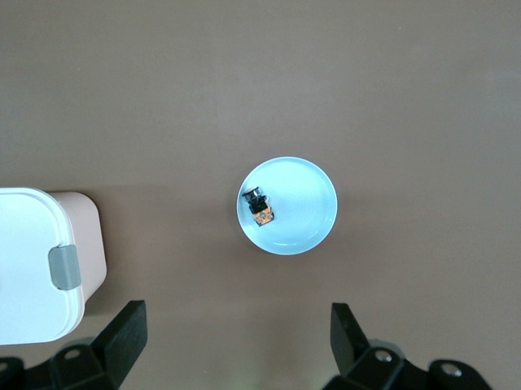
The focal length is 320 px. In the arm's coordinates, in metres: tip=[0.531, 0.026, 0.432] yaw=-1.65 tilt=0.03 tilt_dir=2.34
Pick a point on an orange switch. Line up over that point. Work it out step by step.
Orange switch: at (259, 208)
Going straight down, the gripper lands at: (258, 198)
Offset right in the picture ≈ 0.001 m
Offset up in the picture ≈ -0.018 m
Picture right, in the arm's axes = (cos(yaw), sin(yaw)) = (cos(-1.65), sin(-1.65)) = (-0.079, -0.997)
Picture up, in the arm's axes = (-sin(yaw), cos(yaw)) = (0.997, -0.079)
Move = offset right × picture right + offset up × picture up = 0.001 × (-0.079, -0.997) + (-0.018) × (0.997, -0.079) = (-0.018, 0.000) m
Goal = tip + move = (0.531, 0.026) + (-0.018, 0.000) = (0.513, 0.026) m
Distance to move = √((-0.018)² + 0.000²) = 0.018 m
Lined up already (within 0.02 m)? 0.018 < 0.02, so yes
